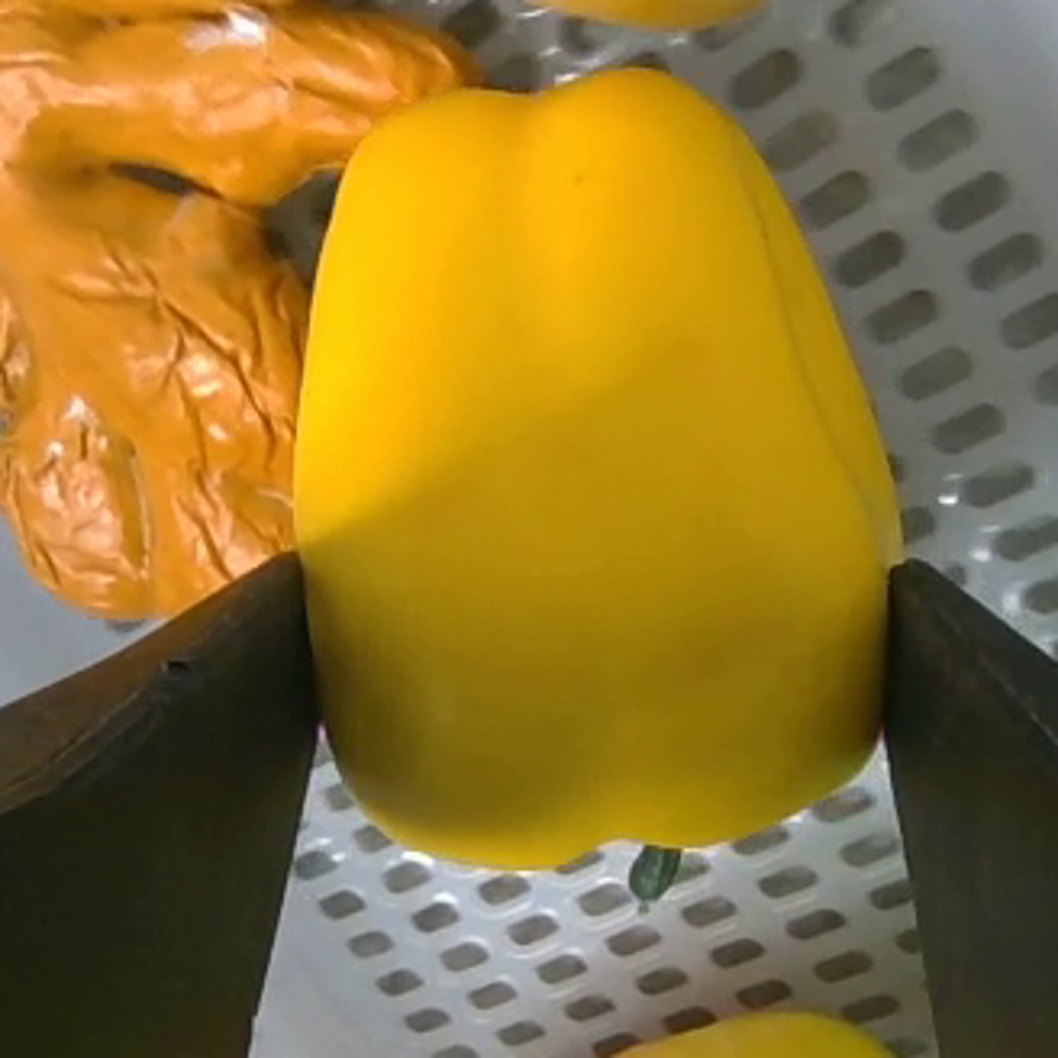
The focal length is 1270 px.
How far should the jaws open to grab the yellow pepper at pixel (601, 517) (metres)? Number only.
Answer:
0.060
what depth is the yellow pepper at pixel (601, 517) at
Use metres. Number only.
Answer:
0.121
